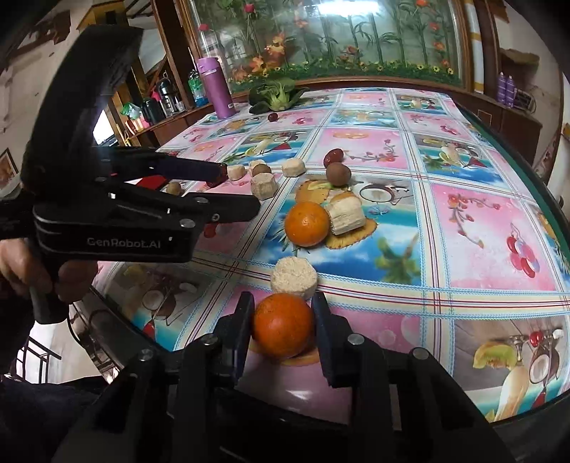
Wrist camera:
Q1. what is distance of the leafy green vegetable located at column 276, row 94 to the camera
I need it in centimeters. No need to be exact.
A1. 46 cm

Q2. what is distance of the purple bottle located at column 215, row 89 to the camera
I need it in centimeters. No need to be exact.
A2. 53 cm

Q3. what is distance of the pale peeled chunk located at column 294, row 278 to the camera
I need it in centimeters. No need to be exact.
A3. 13 cm

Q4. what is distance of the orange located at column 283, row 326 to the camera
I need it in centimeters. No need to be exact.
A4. 9 cm

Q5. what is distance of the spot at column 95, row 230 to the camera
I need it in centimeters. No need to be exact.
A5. 6 cm

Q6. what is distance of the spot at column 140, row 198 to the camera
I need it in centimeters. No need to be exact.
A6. 9 cm

